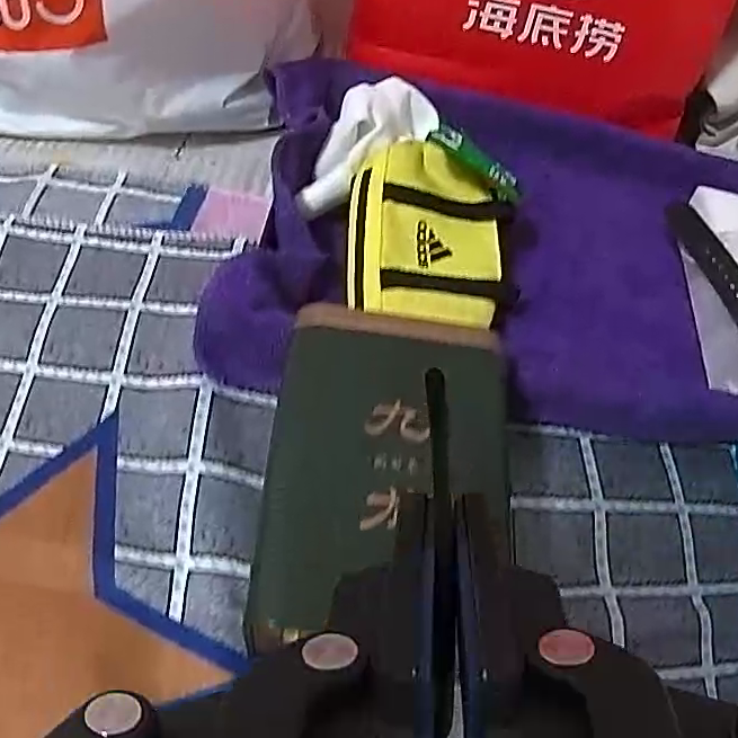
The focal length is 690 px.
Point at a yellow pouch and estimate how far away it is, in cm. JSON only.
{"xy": [421, 219], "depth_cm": 32.8}
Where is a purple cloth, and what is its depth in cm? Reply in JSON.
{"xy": [603, 345], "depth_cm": 34.3}
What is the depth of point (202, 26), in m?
0.312
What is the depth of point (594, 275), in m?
0.378
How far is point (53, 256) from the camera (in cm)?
30.9
